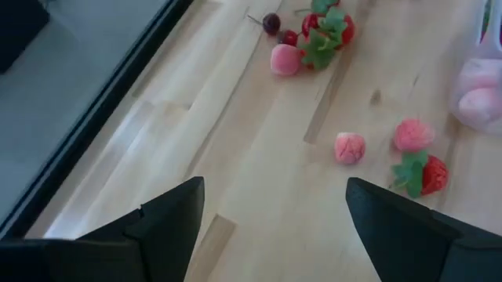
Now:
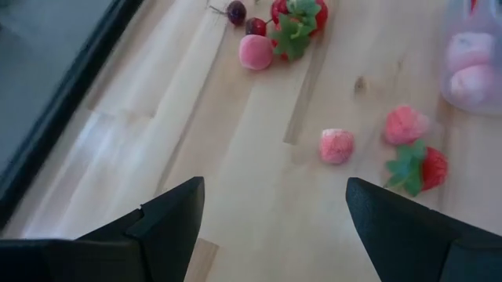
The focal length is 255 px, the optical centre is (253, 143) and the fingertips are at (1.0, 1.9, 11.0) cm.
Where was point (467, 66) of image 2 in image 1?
[477, 88]
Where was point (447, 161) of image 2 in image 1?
[448, 170]
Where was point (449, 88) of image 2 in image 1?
[458, 106]
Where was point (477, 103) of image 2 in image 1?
[483, 121]
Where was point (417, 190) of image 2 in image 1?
[418, 193]
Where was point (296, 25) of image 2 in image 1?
[324, 39]
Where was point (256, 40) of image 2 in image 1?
[286, 49]
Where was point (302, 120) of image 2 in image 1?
[321, 123]
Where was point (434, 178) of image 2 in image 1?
[434, 183]
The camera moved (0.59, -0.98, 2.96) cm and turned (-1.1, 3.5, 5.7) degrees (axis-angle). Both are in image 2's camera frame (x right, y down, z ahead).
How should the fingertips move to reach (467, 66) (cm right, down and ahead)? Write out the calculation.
In image 1: (477, 88)
Lens distortion: small
Corrected for the turn = (477, 88) rotated by (1.1, -3.5, -5.7) degrees = (445, 65)
Shift in x = 445 - 467 = -22 px
Pixels from centre = 445 - 253 = 192 px
Depth = (focal length * move right - pixels from centre * move ahead) / shift = (255 * 0.59 - 192 * 2.96) / (-22) = (150.45 - 568.32) / (-22) = -417.87 / (-22) = 19.0 cm
Right of the camera ≈ 16.2 cm
Down from the camera ≈ -5.8 cm
From the fingertips = (right, down, depth) - fingertips = (16.2, -5.8, 19.0) - (1.0, 1.9, 11.0) = (15.2, -7.7, 8.0) cm
Between the fingers? no
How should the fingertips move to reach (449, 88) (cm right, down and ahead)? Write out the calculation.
In image 1: (458, 106)
Lens distortion: small
Corrected for the turn = (458, 106) rotated by (1.1, -3.5, -5.7) degrees = (430, 84)
Shift in x = 430 - 449 = -19 px
Pixels from centre = 430 - 253 = 177 px
Depth = (focal length * move right - pixels from centre * move ahead) / shift = (255 * 0.59 - 177 * 2.96) / (-19) = (150.45 - 523.92) / (-19) = -373.47 / (-19) = 19.7 cm
Right of the camera ≈ 15.4 cm
Down from the camera ≈ -4.4 cm
From the fingertips = (right, down, depth) - fingertips = (15.4, -4.4, 19.7) - (1.0, 1.9, 11.0) = (14.4, -6.3, 8.7) cm
Between the fingers? no
